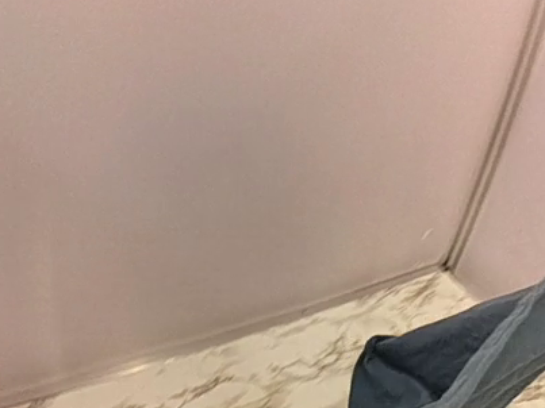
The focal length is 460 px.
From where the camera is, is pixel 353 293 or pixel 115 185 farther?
pixel 353 293

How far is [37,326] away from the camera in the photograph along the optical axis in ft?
1.800

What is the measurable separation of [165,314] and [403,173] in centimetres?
44.9

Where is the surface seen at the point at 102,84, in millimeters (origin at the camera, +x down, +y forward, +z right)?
(-129, 454, -181)

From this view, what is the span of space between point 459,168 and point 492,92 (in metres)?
0.161

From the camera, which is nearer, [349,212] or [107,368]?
[107,368]

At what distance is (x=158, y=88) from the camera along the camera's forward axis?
19.16 inches

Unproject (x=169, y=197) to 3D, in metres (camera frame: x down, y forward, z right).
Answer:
(-0.009, 0.564, -0.129)

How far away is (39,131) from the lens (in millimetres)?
443

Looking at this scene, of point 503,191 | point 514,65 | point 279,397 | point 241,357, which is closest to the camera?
point 279,397

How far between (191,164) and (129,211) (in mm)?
96

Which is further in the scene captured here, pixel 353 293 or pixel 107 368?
pixel 353 293

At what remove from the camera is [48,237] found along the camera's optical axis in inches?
19.83

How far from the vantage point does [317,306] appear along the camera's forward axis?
80.4 centimetres

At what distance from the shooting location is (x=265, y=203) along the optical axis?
644 mm

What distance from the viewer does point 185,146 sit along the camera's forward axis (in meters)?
0.540

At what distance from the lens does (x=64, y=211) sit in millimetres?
501

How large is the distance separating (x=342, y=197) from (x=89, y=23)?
0.454 m

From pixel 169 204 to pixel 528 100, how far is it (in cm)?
66.6

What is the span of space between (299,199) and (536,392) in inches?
21.05

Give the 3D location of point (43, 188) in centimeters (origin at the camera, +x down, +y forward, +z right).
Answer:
(-2.3, 47.5, -25.9)

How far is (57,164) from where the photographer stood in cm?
47.1

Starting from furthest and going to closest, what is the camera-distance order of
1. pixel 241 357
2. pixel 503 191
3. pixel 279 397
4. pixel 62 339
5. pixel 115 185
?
pixel 503 191, pixel 241 357, pixel 279 397, pixel 62 339, pixel 115 185
